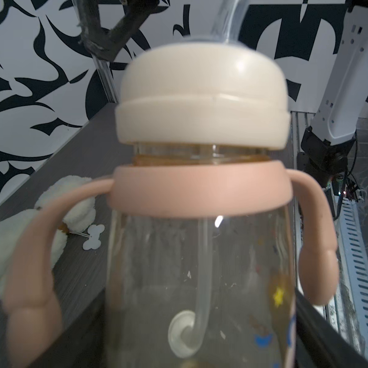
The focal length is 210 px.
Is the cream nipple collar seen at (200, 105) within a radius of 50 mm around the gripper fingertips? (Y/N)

N

